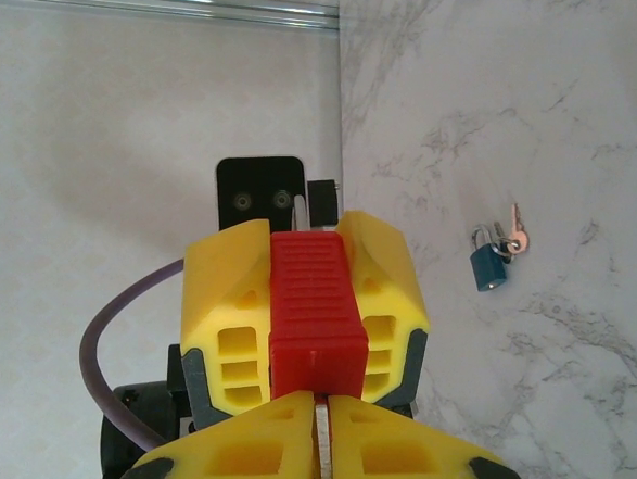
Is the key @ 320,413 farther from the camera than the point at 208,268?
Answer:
No.
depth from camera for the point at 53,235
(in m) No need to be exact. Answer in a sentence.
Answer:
Relative to the camera, the point at 53,235 sits at a depth of 0.64 m.
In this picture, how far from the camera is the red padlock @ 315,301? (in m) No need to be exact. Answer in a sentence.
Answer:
In this image, the depth of the red padlock @ 315,301 is roughly 0.10 m.
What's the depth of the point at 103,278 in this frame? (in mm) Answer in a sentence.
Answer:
The point at 103,278 has a depth from the camera of 648 mm.
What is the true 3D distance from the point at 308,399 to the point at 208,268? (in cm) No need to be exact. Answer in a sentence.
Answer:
The actual distance between the point at 308,399 and the point at 208,268 is close to 5 cm.
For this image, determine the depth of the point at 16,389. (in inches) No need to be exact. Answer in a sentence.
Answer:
From the viewpoint of this photo, the point at 16,389 is 24 in away.
